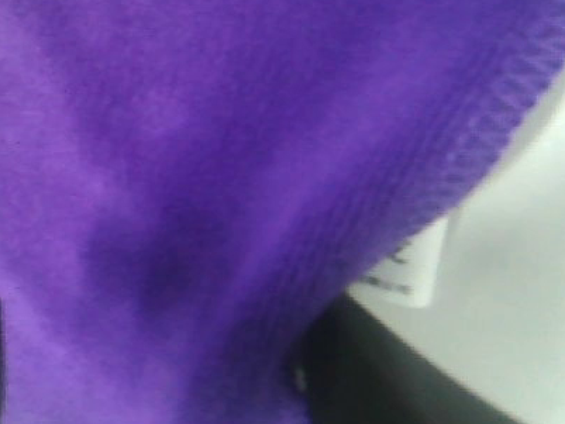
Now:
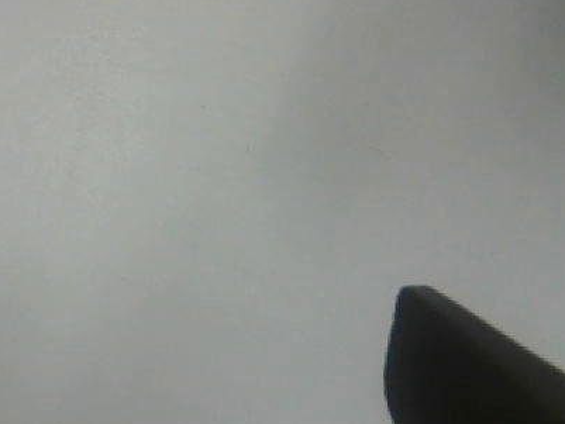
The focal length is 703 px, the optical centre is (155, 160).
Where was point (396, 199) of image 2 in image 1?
out of view
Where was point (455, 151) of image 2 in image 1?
out of view
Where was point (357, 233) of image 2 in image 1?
out of view
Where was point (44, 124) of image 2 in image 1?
out of view
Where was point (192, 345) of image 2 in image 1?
out of view
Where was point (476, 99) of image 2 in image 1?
out of view
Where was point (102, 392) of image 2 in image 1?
out of view
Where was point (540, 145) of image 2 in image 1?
out of view
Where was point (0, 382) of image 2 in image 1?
out of view
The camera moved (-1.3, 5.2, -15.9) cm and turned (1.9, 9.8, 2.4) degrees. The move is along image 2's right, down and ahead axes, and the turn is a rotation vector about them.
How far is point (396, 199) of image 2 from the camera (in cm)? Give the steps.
In image 1: out of view, so can't triangulate
Depth by eye ≈ 27.9 cm
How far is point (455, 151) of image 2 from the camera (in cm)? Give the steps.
In image 1: out of view, so can't triangulate
Depth by eye ≈ 26.9 cm
